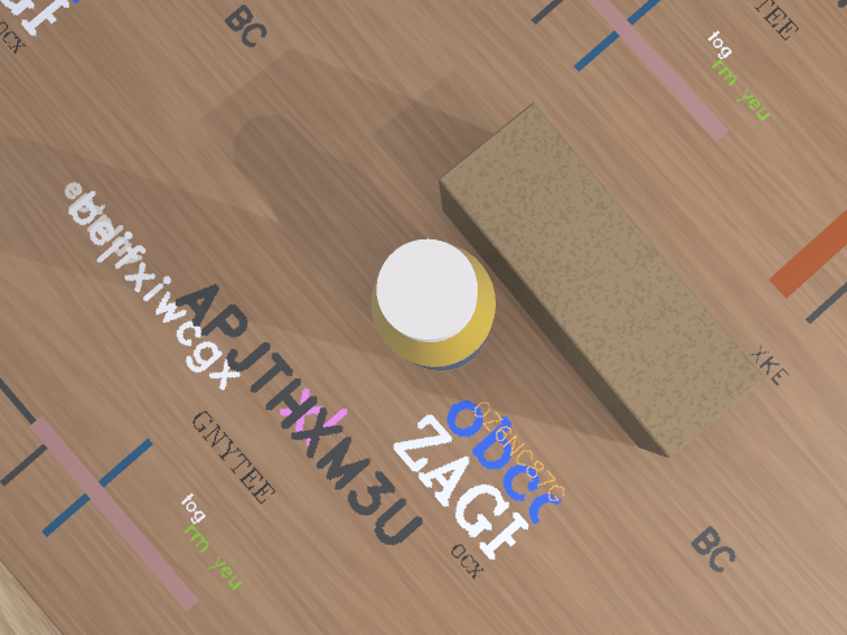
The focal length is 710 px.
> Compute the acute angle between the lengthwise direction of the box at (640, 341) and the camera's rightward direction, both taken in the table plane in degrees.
51 deg.
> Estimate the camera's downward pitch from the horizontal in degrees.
83 deg.
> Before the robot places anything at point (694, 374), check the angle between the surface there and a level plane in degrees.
0 deg.
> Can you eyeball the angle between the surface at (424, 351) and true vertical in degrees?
20 deg.
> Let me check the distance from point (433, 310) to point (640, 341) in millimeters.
102 mm.
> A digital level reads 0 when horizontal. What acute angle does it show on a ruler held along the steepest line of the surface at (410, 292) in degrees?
0 deg.
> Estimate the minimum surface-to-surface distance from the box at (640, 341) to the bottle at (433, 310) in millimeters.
12 mm.
